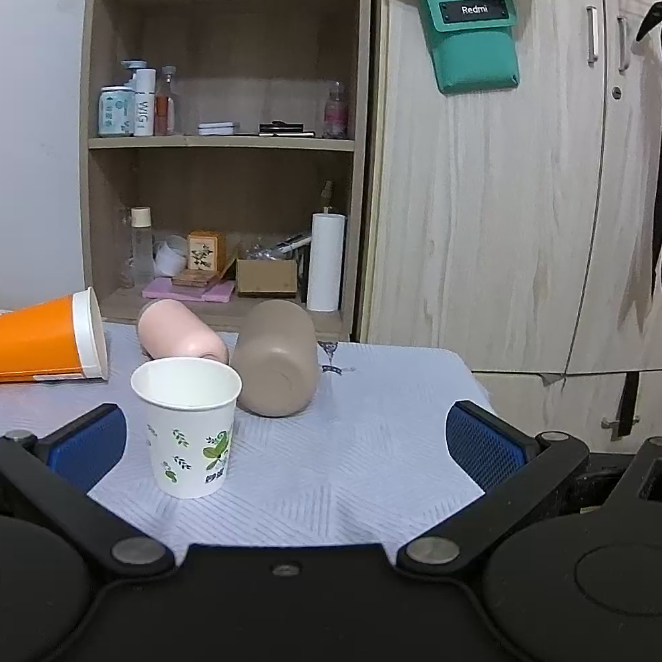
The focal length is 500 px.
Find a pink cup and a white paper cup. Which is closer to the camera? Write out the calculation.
Pink cup: pixel (170, 331), depth ≈ 46.6 cm
White paper cup: pixel (199, 455), depth ≈ 30.5 cm
Comparison: 30.5 < 46.6
Closer: white paper cup
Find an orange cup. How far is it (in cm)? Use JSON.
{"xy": [55, 340], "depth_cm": 41.9}
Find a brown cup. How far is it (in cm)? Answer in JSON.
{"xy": [274, 358], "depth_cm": 40.4}
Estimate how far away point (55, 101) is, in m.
1.110
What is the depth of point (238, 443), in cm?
38.7
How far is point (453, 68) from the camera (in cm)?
65.4
